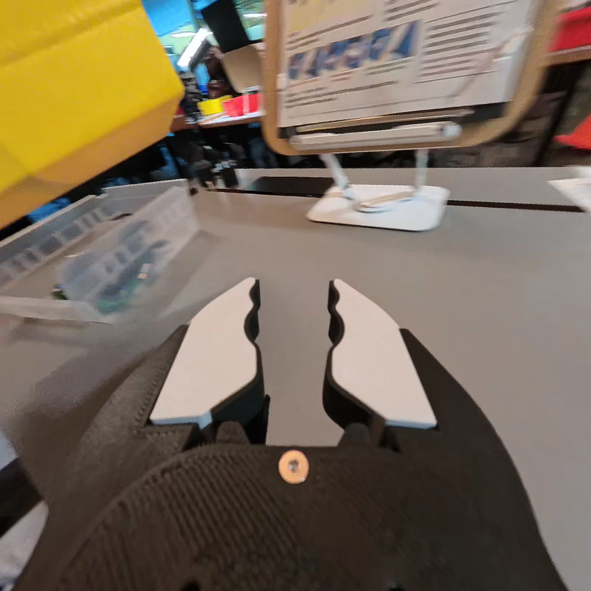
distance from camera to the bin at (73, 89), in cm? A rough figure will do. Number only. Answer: 18
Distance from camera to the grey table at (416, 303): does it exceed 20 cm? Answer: Yes
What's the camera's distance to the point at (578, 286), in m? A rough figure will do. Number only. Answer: 0.26
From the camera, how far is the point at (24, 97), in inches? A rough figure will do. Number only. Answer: 7
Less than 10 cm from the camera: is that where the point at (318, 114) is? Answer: No
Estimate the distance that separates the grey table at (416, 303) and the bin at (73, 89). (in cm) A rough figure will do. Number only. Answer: 35
